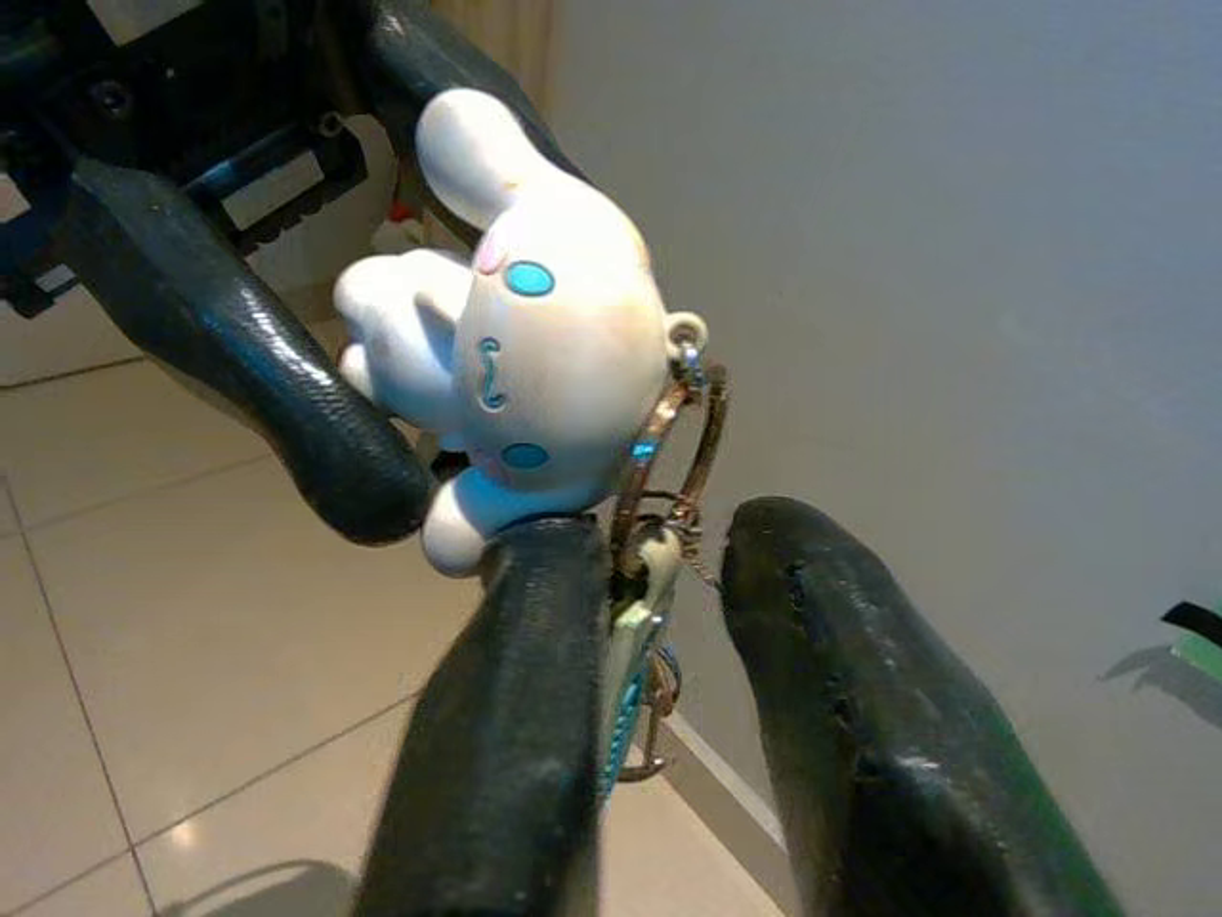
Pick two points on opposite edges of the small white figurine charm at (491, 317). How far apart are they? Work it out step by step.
Physical size ≈ 4.2 cm
Opposite edges: (375, 400), (629, 220)
Apparent size = sqrt((629 - 375)^2 + (400 - 220)^2) = 311 px
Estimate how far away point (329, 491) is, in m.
0.100
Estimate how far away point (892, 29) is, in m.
0.464
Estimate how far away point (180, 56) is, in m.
0.122
